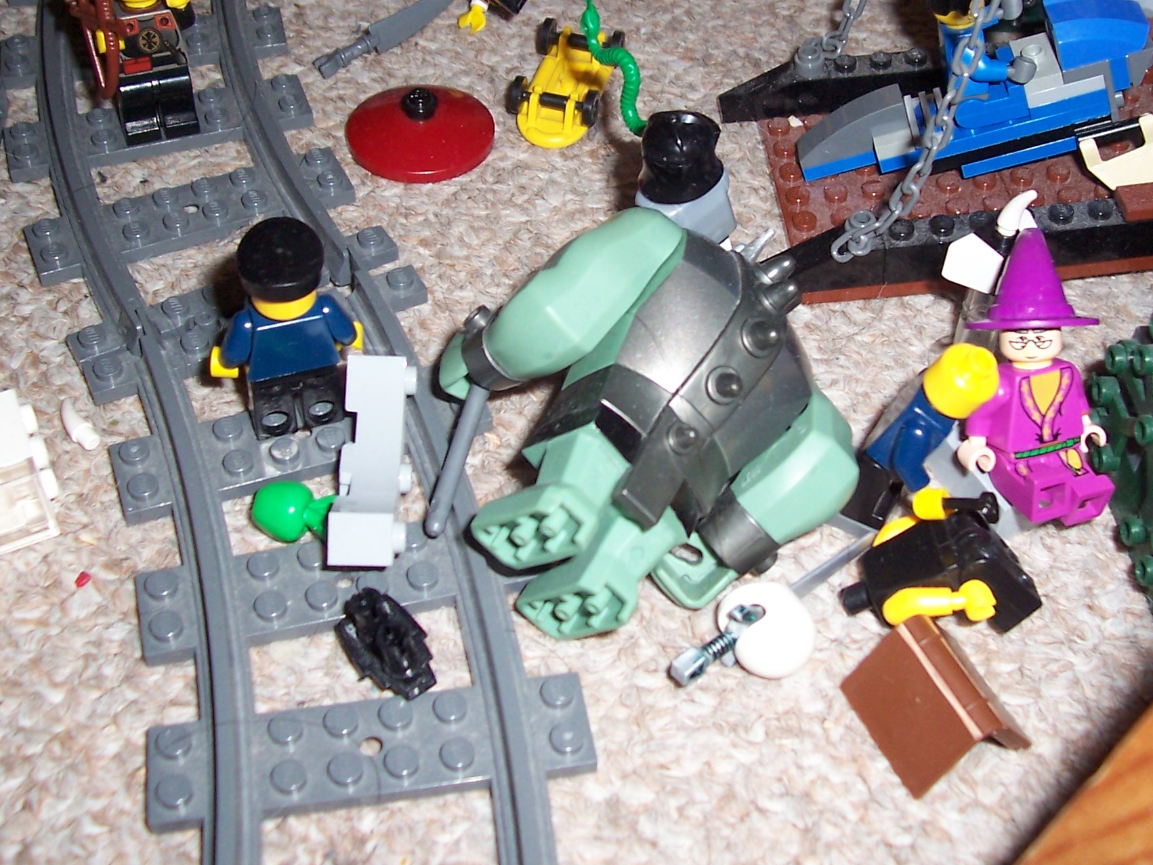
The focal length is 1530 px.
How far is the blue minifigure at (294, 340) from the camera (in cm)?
25.9
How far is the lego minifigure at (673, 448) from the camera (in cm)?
24.9
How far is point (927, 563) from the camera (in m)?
0.238
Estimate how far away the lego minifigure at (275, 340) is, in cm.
25.9
